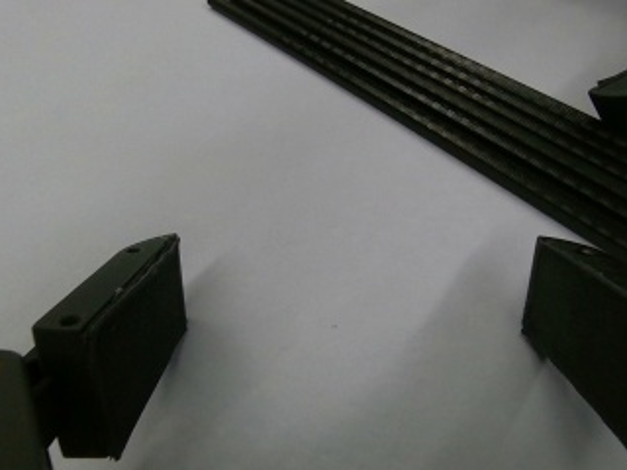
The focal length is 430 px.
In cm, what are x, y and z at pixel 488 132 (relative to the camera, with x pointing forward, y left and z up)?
(12.2, -5.1, 3.0)

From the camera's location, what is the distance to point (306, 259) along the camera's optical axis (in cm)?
10.8

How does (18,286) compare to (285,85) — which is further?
(285,85)

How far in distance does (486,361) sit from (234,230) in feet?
0.23

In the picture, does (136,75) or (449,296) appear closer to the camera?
(449,296)

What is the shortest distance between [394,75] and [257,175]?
2.16 inches

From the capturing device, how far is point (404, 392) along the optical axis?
93mm

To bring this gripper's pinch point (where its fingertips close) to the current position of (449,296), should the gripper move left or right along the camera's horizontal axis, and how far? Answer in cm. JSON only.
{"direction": "right", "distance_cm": 2.2}

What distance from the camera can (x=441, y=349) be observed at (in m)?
0.10

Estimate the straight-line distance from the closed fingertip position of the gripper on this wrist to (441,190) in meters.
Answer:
0.03

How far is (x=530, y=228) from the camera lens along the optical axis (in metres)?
0.11

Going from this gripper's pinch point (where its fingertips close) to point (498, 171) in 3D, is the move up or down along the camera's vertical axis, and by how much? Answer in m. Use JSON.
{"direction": "up", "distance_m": 0.025}

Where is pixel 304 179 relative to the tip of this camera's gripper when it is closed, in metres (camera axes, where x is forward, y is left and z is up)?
(0.006, 0.013, 0.023)

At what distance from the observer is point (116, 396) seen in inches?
2.54

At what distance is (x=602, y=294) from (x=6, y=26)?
197 mm

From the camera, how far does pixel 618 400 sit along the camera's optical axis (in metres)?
0.07

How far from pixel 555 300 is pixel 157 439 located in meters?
0.09

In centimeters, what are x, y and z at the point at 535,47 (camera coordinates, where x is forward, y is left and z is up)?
(14.3, -7.6, 6.4)

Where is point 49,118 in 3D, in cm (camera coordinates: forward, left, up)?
(13.1, 8.1, 3.6)

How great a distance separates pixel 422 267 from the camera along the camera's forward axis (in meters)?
0.11

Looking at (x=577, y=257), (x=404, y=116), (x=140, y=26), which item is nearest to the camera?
(x=577, y=257)

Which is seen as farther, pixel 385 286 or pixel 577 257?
pixel 385 286

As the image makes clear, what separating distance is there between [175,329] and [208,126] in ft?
0.21

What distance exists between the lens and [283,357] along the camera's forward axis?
0.10 metres

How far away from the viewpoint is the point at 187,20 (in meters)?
0.15

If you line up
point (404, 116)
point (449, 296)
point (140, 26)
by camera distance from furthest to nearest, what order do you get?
point (140, 26), point (404, 116), point (449, 296)

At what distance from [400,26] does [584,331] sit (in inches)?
4.43
